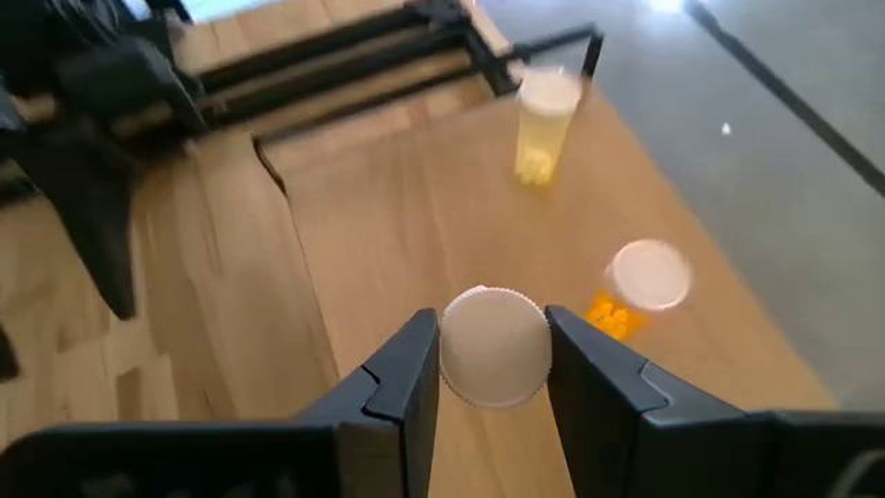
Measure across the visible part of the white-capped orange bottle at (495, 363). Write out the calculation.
Actual size: about 2.6 cm
Edge pixels: (495, 287), (495, 407)
Size in pixels = 407 - 287 = 120 px
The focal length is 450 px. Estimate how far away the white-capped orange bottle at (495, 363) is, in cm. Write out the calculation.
Depth = focal length * actual size / size in pixels = 450 * 2.6 / 120 = 9.8 cm
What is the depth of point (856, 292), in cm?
121.6
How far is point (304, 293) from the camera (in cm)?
37.9
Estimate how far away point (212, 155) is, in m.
0.447
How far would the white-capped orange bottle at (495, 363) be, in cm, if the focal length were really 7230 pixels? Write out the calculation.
Depth = focal length * actual size / size in pixels = 7230 * 2.6 / 120 = 156.7 cm
